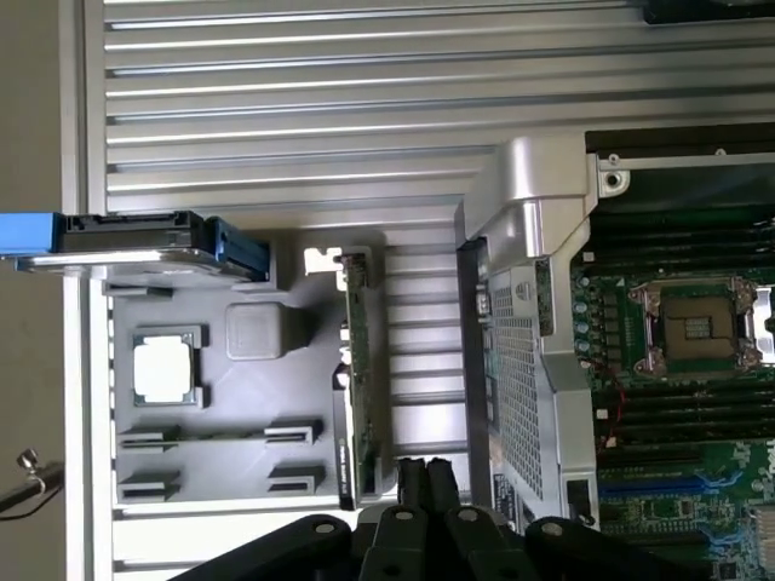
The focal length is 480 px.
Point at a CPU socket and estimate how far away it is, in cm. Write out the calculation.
Location: (700, 329)
Opposite edges: (644, 332), (760, 325)
Span in the image = √((760 − 644)² + (332 − 325)²) = 116 px
Real span ≈ 8.6 cm
Depth = focal length × real span / span in the image = 480 × 8.6 / 116 = 35.6 cm
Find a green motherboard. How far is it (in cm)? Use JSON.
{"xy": [673, 323], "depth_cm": 36.2}
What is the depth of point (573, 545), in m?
0.094
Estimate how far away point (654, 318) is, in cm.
36.2
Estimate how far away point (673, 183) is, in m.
0.257
